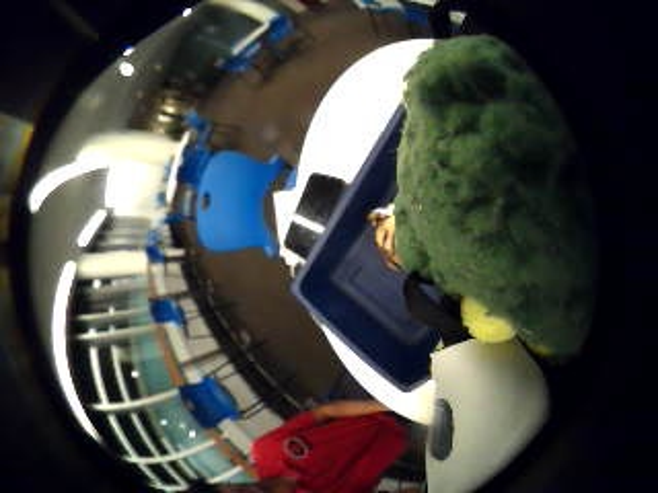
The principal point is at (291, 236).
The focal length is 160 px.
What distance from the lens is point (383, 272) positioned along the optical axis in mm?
248

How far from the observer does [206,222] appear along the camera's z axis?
2.199ft

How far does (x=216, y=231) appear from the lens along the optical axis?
2.196 ft

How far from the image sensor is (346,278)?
286 mm

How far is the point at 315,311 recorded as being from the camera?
9.03 inches
